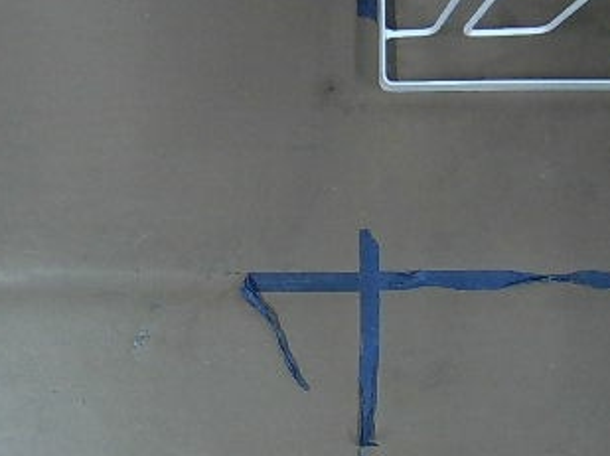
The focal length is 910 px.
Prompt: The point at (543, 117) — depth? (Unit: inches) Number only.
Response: 18.9

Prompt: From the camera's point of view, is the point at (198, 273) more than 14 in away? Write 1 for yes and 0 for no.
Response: 1

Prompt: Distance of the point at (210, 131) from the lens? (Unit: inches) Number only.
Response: 18.6

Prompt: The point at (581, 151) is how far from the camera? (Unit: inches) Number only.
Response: 18.9

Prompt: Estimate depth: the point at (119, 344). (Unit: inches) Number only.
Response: 18.1

